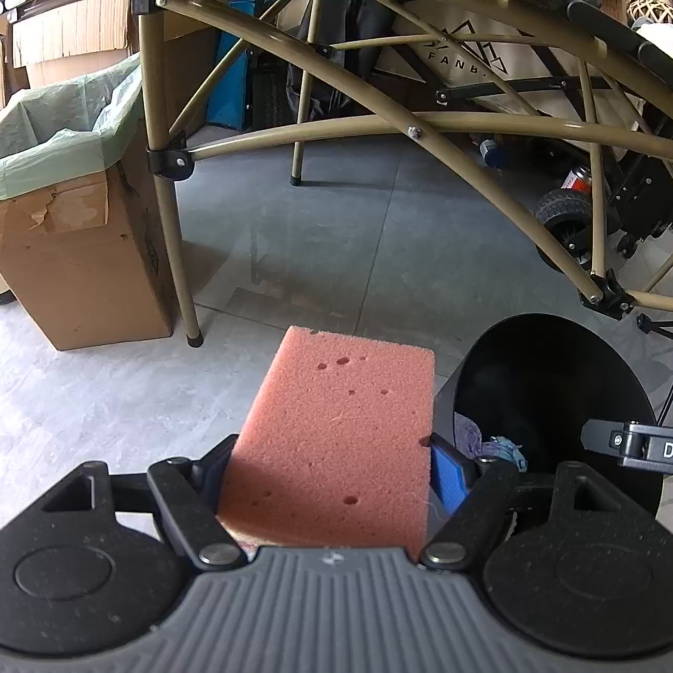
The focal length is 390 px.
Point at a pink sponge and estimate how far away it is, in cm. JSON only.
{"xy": [330, 464], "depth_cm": 12.0}
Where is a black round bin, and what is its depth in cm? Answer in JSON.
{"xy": [537, 375], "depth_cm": 35.6}
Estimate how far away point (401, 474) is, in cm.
11.8
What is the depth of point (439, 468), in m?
0.118
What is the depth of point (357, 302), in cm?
62.4
